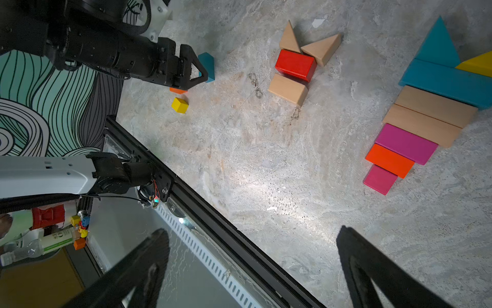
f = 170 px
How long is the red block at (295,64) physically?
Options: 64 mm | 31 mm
64 mm
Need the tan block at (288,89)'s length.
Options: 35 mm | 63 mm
63 mm
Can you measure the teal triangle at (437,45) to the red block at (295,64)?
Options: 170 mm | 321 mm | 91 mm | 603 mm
170 mm
